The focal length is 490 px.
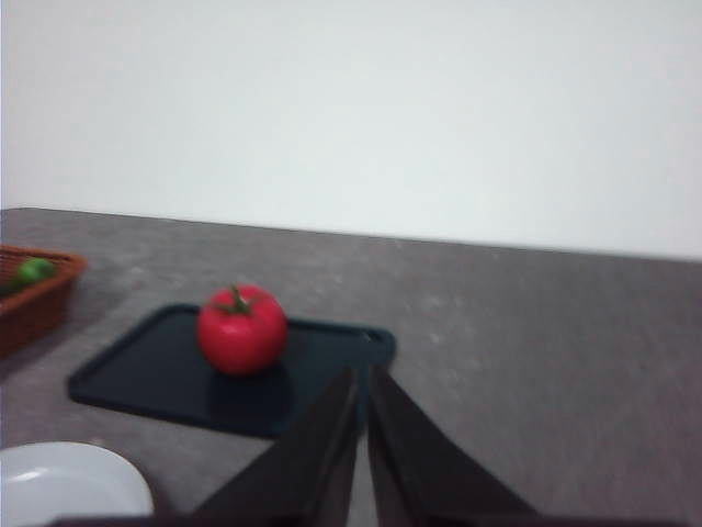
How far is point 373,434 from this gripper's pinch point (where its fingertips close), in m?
0.017

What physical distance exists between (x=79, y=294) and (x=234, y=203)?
27.9cm

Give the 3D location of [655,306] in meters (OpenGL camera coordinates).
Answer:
(0.324, -0.049, -0.545)

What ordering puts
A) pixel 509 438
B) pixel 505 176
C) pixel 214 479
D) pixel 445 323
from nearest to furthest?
pixel 214 479 → pixel 509 438 → pixel 445 323 → pixel 505 176

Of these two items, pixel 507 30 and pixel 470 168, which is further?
pixel 470 168

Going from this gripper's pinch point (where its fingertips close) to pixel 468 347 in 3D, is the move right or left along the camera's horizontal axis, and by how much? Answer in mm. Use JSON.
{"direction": "right", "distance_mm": 105}

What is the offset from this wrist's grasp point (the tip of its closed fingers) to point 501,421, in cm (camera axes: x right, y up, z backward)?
(11.0, -9.4, -26.4)

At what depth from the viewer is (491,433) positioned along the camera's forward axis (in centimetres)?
37.4

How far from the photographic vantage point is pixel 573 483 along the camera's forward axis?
331 mm

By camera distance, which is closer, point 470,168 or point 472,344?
point 472,344

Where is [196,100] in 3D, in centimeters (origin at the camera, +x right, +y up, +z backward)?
(-24.4, 24.3, -74.5)

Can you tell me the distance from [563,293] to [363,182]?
317 mm

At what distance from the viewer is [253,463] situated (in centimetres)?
7.9

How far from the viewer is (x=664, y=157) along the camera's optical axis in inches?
24.46

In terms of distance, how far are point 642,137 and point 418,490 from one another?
2.208ft

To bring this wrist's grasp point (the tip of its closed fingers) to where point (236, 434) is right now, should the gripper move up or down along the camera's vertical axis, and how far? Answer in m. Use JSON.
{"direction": "down", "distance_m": 0.102}

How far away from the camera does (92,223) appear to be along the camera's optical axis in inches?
32.76

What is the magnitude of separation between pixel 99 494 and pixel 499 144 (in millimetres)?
582

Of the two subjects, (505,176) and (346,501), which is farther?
(505,176)

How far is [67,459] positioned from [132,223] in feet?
1.825

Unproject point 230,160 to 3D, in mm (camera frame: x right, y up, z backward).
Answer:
(-200, 158, -770)

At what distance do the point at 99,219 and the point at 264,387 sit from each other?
23.21 inches

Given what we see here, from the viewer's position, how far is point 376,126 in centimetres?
69.4

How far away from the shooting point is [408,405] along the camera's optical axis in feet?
0.322

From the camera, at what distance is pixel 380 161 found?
2.338 ft

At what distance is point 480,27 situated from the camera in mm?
613

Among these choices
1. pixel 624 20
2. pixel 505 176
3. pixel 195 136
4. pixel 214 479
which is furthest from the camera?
pixel 195 136
